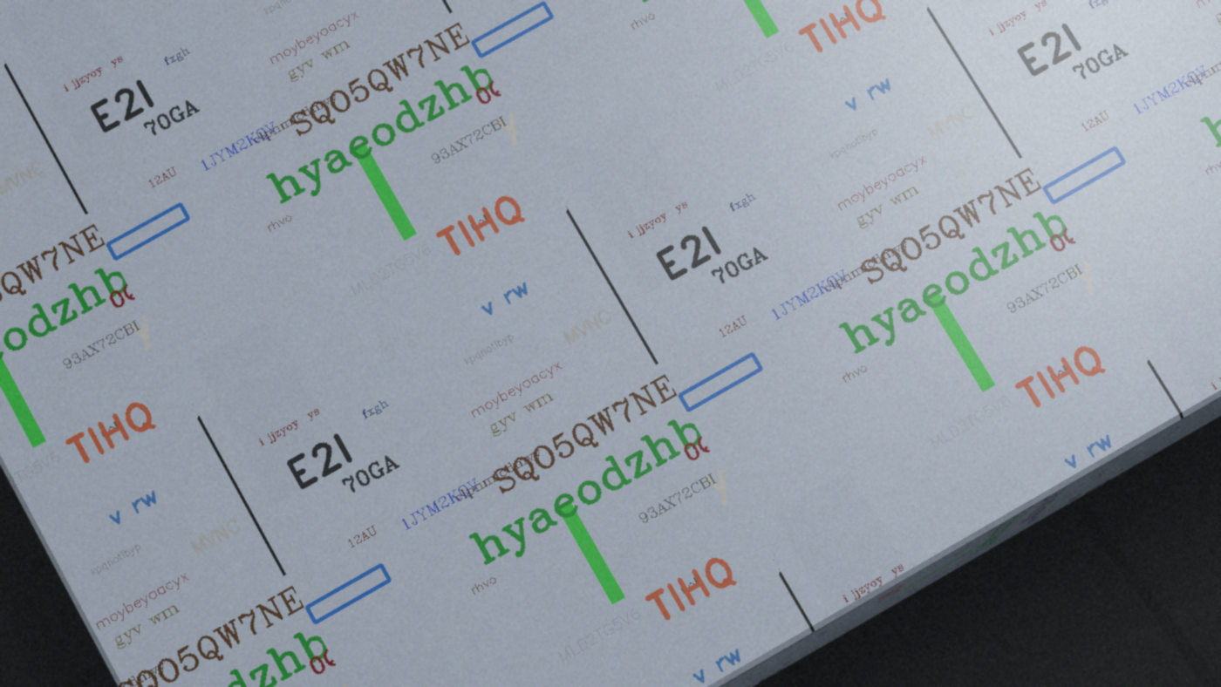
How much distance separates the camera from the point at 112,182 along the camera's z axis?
0.418 metres

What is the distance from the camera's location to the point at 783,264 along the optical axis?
413mm

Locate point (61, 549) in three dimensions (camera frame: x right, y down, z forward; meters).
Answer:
(-0.083, 0.031, 0.407)

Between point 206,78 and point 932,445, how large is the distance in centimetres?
12.6

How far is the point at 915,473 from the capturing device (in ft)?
1.333

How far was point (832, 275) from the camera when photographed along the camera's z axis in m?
0.413

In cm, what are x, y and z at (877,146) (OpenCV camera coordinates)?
(4.1, -3.0, 41.6)

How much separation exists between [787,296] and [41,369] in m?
0.115

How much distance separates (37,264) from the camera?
1.365 feet

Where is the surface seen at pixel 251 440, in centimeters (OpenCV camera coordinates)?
(-5.5, 1.5, 41.0)

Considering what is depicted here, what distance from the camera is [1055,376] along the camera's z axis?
16.09 inches

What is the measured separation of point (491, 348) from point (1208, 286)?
0.360 ft

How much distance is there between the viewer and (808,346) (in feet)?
1.347

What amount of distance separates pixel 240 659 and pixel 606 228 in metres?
0.086

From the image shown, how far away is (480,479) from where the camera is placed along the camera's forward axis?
1.338ft

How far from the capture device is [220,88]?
42.1 centimetres

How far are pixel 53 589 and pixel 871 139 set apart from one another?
0.533ft

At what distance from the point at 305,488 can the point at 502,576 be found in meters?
0.033
